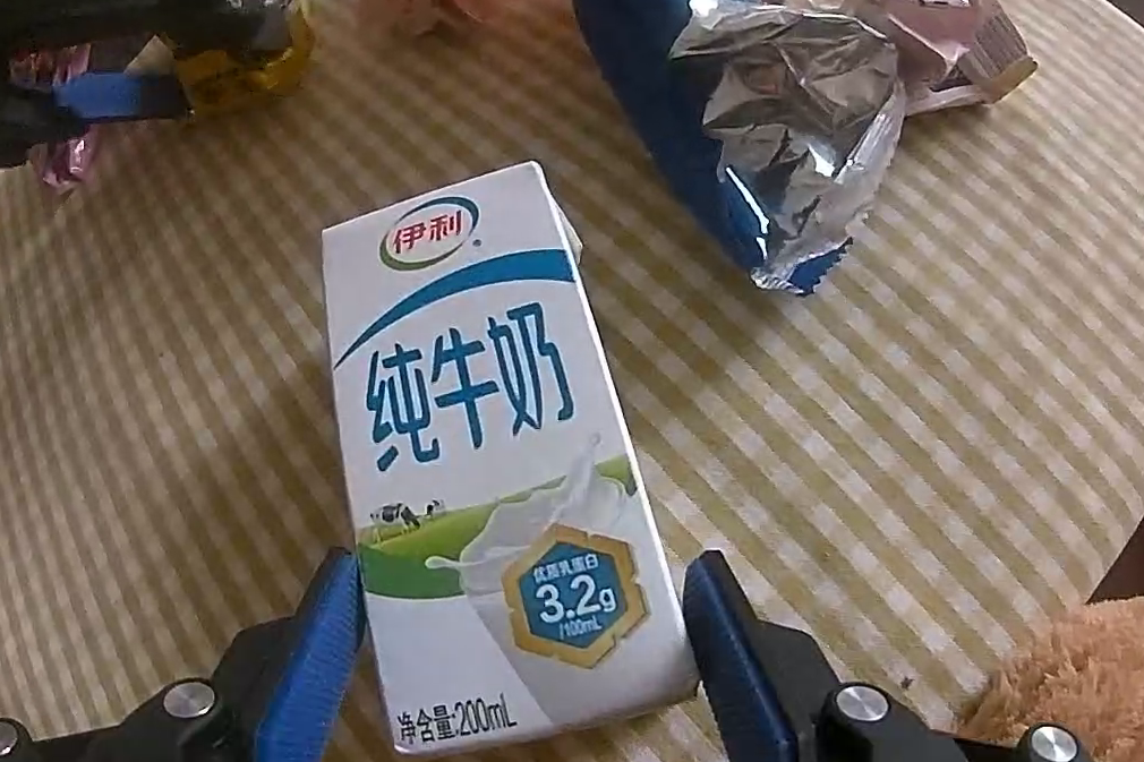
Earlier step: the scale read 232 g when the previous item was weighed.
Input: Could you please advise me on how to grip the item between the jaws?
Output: Gently, without squeezing hard
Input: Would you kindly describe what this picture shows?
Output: A white carton of Yili milk lies between two blue-padded gripper jaws on a checked cloth, with shiny wrappers and other packaging nearby.
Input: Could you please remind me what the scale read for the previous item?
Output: 232 g
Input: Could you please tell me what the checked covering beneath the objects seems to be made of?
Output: Woven fabric
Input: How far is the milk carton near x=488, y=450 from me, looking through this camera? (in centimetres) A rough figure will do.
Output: Around 12 centimeters
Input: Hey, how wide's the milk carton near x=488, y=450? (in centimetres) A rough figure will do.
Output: Around 5 centimeters
